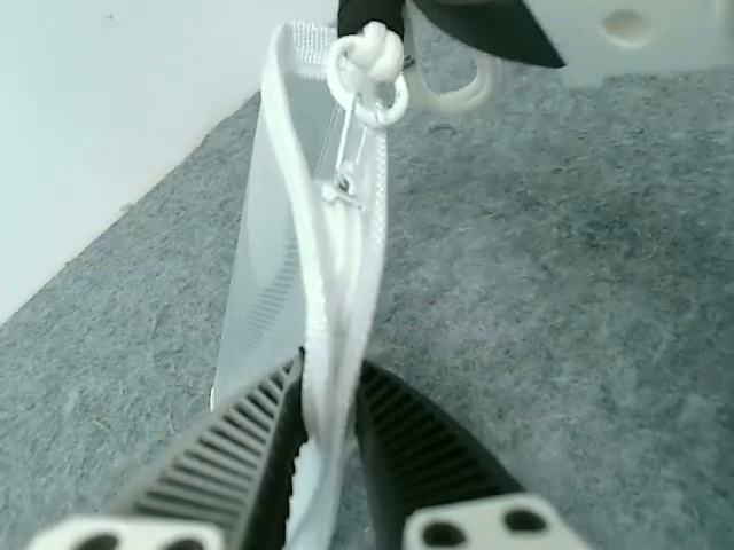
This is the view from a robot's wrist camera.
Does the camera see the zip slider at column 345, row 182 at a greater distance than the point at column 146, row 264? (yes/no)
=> no
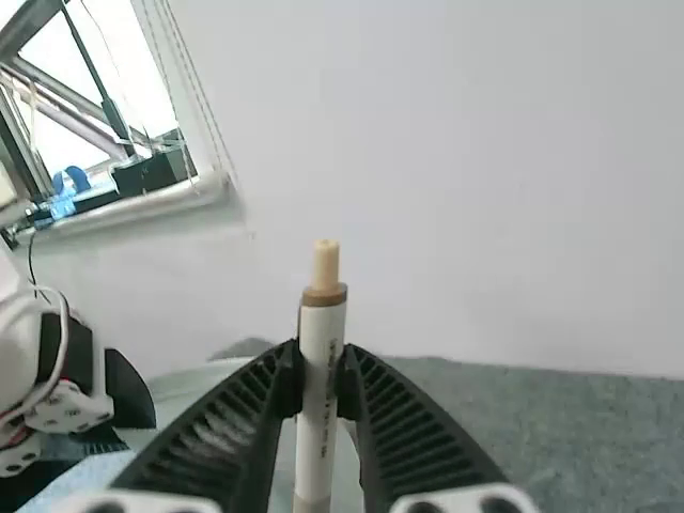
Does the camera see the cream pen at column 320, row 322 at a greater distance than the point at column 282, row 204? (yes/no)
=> no
